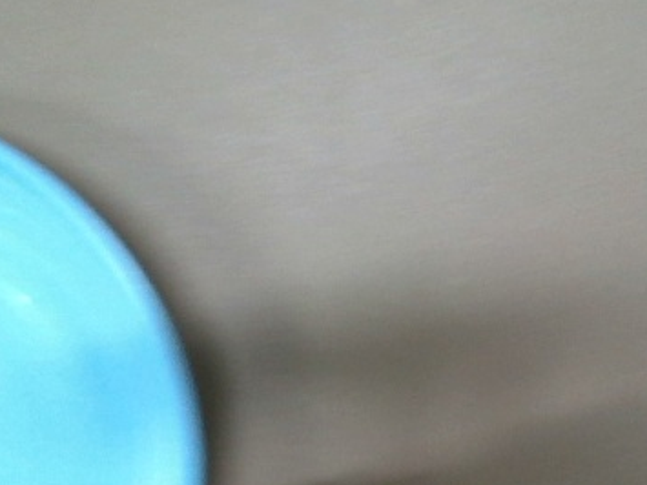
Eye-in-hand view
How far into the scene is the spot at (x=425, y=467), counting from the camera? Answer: around 21.2 cm
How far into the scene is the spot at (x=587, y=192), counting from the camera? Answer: around 20.8 cm
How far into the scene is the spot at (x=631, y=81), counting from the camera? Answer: around 20.7 cm
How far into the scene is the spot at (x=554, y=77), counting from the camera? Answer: around 20.9 cm
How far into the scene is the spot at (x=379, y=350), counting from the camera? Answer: around 21.2 cm
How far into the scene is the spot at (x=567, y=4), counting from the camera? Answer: around 20.8 cm
